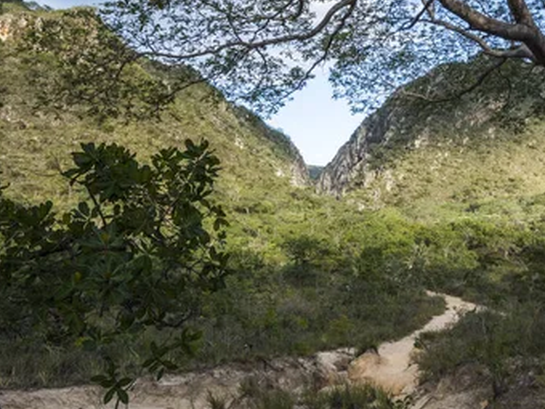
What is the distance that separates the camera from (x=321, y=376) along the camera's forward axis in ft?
29.6

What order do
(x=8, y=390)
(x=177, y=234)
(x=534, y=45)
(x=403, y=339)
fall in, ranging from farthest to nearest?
(x=403, y=339)
(x=8, y=390)
(x=534, y=45)
(x=177, y=234)

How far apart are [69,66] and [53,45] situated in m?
0.50

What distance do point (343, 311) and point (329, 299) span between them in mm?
1846

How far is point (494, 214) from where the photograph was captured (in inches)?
1618

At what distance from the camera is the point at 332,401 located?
555 centimetres

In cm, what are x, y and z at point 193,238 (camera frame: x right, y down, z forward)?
(-39, 17, 245)

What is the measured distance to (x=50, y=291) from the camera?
97.3 inches

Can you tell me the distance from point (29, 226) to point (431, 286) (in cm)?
2025

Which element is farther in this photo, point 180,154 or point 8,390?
point 8,390

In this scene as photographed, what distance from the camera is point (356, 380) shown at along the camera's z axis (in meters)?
8.40

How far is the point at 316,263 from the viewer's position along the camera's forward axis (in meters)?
22.3

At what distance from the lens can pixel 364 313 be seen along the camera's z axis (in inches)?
577

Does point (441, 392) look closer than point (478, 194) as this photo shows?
Yes

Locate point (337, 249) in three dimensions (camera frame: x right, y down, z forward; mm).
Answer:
(3713, 2478, 26267)

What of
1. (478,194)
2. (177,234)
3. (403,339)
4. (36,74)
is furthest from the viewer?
(478,194)

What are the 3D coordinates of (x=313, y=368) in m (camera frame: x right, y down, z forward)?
(0.83, 3.14, 9.24)

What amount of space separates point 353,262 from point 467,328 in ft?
44.6

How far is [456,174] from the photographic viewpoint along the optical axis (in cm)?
5413

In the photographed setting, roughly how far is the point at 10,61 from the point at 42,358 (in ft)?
135

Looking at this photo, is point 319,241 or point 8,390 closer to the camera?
point 8,390

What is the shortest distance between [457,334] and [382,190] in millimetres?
48680

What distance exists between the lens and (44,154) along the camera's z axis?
36.0 m
